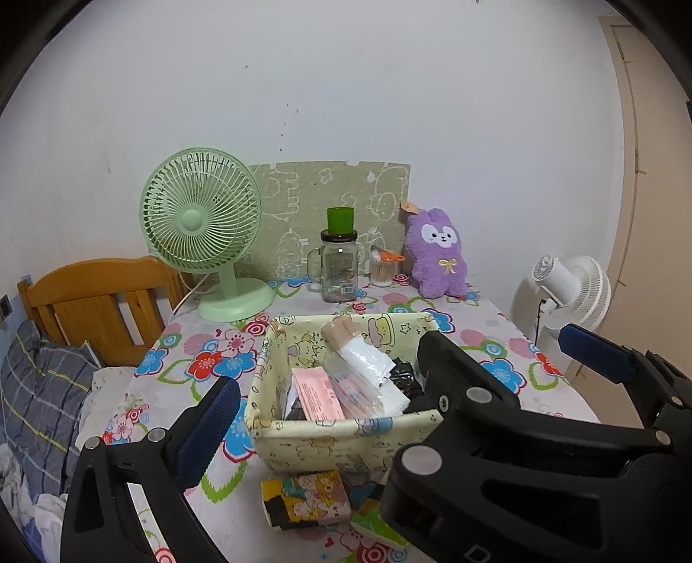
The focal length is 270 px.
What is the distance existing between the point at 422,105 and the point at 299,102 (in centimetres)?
28.9

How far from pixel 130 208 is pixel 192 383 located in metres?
0.52

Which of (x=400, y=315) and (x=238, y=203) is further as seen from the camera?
(x=238, y=203)

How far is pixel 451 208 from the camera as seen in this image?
0.63 metres

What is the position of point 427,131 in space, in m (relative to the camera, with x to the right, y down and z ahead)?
(0.192, -0.416, 0.529)

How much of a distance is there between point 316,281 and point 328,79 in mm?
490

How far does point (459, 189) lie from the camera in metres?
0.61

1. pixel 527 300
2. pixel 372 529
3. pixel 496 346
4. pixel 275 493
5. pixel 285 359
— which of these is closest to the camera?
pixel 372 529

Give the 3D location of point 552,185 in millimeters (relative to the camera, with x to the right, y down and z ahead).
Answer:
(674, -389, 624)

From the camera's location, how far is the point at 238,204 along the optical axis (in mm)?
368

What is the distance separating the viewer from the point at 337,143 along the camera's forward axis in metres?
0.53

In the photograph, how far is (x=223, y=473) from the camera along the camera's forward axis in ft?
0.72

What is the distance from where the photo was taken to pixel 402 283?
0.63 m

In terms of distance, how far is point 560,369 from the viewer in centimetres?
110.3

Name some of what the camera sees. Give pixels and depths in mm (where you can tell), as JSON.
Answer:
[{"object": "pale yellow cartoon-print fabric basket", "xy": [328, 441], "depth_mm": 191}, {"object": "green desk fan", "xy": [203, 234], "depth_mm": 358}, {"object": "wooden headboard", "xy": [100, 298]}]

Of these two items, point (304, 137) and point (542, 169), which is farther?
point (542, 169)

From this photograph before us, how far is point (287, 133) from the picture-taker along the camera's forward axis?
1.627 feet

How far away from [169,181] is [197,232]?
99 millimetres
